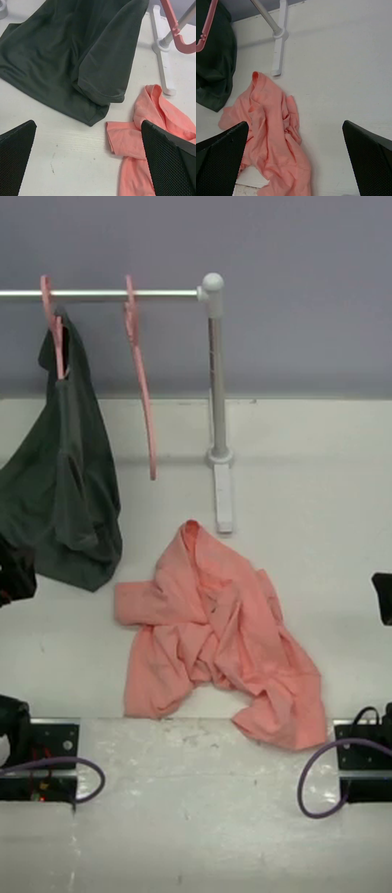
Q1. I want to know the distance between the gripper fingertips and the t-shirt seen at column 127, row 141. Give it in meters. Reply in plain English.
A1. Roughly 0.294 meters.

